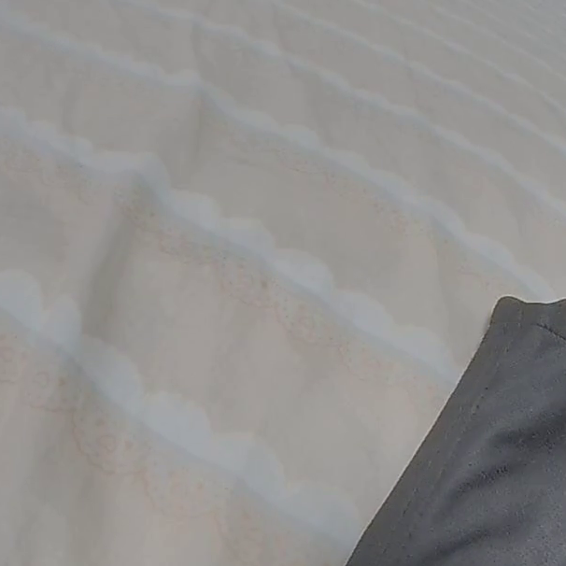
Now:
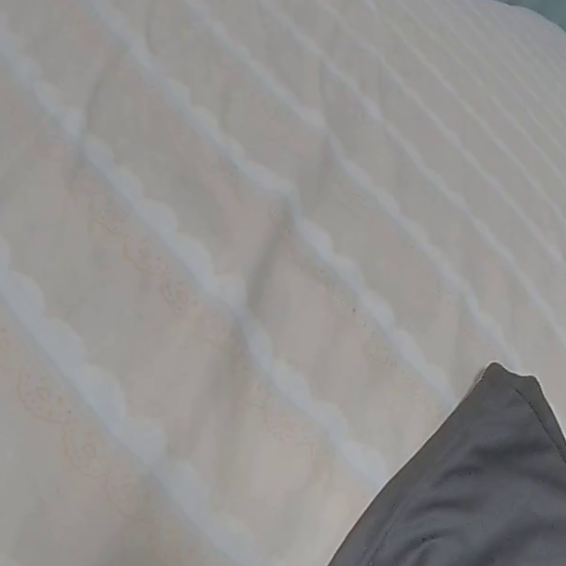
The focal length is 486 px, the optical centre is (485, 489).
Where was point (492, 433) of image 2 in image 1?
[522, 406]
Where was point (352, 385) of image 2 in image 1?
[277, 394]
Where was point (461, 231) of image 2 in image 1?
[421, 144]
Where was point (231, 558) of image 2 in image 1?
out of view
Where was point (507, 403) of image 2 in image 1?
[536, 352]
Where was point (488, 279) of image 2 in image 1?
[475, 193]
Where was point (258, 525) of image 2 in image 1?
out of view
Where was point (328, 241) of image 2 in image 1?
[215, 207]
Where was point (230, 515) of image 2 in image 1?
out of view
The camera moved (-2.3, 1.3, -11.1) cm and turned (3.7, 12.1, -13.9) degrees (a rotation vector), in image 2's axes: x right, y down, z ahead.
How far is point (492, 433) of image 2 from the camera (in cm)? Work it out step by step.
Match in image 1: (522, 406)
Lens distortion: small
Corrected for the turn = (522, 406) rotated by (-3.7, -12.1, 13.9) degrees = (435, 436)
Parallax in x = 435 - 492 = -57 px
Pixels from centre = 435 - 485 = -50 px
Depth = (focal length * move right - pixels from centre * move ahead) / parallax = (486 * (-2.3) - (-50) * (-11.1)) / (-57) = (-1117.8 - 555) / (-57) = -1672.8 / (-57) = 29.3 cm
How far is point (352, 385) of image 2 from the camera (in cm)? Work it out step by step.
Match in image 1: (277, 394)
Lens distortion: too large to triangulate
Estimated depth ~ 25.3 cm
